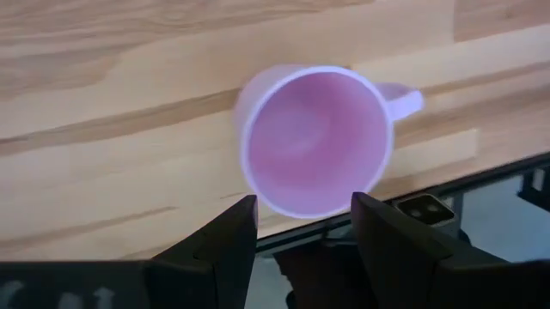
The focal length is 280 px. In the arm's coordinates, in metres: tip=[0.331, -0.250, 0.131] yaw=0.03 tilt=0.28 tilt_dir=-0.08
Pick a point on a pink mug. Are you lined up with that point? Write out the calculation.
Pink mug: pixel (314, 141)
Spot straight below the gripper: (244, 121)
Offset right in the image ≈ 0.059 m
Offset up in the image ≈ -0.021 m
Image right, in the arm's axes = (cos(yaw), sin(yaw)) = (cos(0.03), sin(0.03)) = (1.000, 0.030)
Image up, in the arm's axes = (-sin(yaw), cos(yaw)) = (-0.030, 1.000)
Move = offset right · image right + offset up · image up = 0.059 · (1.000, 0.030) + (-0.021) · (-0.030, 1.000) = (0.060, -0.019) m
New position = tip + move = (0.331, -0.250) + (0.060, -0.019) = (0.391, -0.269) m
Distance to move = √(0.060² + (-0.019)²) = 0.063 m
Lined up (within 0.02 m)? 0.063 ≥ 0.02, so no
